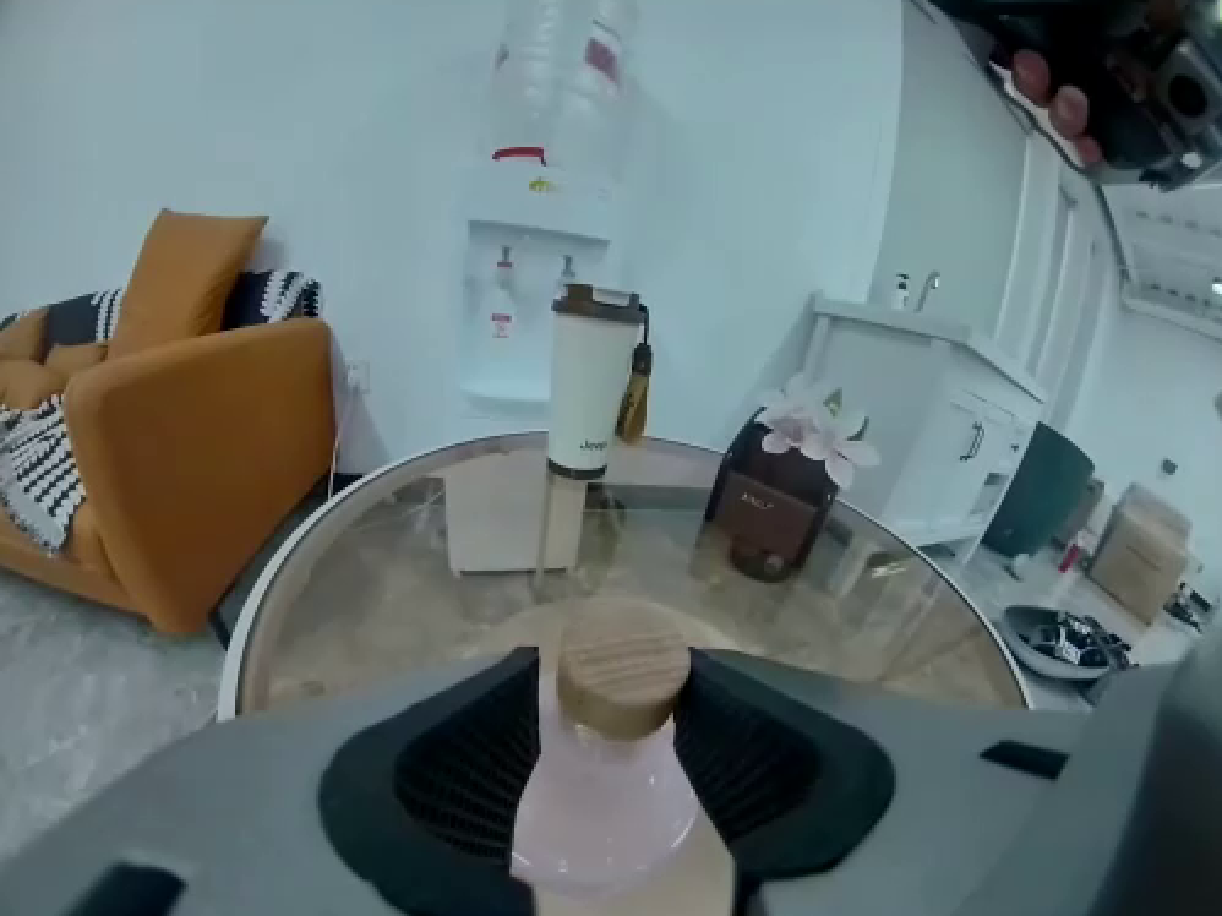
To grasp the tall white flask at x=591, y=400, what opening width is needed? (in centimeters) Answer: Somewhere near 7.8cm.
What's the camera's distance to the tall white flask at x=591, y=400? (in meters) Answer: About 0.358m from the camera.
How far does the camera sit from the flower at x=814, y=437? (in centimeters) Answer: 27.4cm from the camera.
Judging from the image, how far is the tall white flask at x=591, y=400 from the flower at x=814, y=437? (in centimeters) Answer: I'd say 20.5cm.
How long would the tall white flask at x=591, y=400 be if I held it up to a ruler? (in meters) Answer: close to 0.190m
